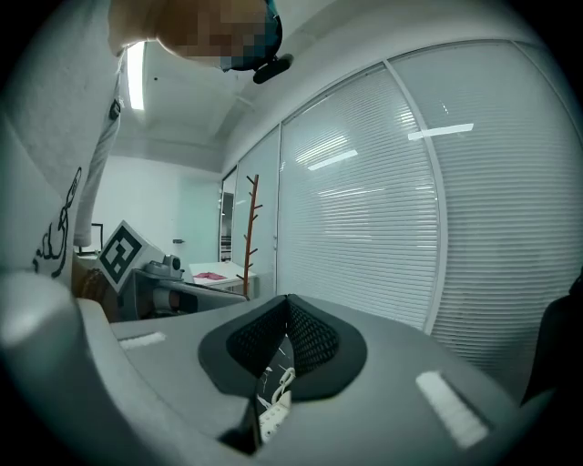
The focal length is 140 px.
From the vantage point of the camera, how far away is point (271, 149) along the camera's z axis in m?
1.377

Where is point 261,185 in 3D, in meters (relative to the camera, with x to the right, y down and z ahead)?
(-0.328, -0.504, 1.471)

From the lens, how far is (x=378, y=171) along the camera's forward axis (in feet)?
2.092

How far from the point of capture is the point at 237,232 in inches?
75.94

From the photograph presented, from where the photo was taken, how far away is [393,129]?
1.805 ft

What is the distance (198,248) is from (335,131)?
3067 millimetres

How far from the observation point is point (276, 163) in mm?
1298

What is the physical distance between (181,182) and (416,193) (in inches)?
136.83

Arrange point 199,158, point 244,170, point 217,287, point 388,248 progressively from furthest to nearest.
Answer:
point 199,158, point 244,170, point 217,287, point 388,248

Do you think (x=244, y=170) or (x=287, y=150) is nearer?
(x=287, y=150)

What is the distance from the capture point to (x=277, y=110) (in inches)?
52.96

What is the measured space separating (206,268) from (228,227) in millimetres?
1588

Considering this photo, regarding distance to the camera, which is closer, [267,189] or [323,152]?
[323,152]

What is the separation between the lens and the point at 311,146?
986mm

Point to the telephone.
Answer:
[271,411]

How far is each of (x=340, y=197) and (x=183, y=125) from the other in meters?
3.599

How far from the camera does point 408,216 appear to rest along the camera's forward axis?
0.533 m

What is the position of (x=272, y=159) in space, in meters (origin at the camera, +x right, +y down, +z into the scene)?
(-0.196, -0.748, 1.351)
